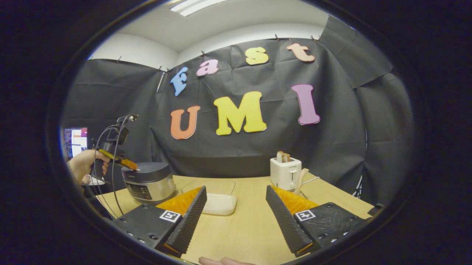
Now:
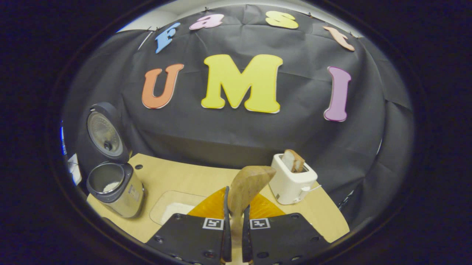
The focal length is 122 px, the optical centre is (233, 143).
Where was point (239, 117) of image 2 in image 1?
[242, 137]
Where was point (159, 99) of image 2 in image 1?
[185, 132]
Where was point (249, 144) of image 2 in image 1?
[252, 154]
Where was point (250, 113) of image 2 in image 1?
[248, 133]
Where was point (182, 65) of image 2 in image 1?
[199, 107]
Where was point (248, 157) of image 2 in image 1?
[254, 165]
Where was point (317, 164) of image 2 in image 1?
[313, 164]
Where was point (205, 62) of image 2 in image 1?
[214, 103]
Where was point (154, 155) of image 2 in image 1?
[179, 174]
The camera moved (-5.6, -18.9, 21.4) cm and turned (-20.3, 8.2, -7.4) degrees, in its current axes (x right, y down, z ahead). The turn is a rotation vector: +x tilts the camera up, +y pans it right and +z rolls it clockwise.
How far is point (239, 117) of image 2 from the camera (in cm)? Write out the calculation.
In image 1: (242, 137)
Lens distortion: too large to triangulate
Depth ≈ 52.5 cm
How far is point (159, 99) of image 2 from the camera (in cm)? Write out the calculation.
In image 1: (185, 132)
Lens distortion: too large to triangulate
Depth ≈ 56.0 cm
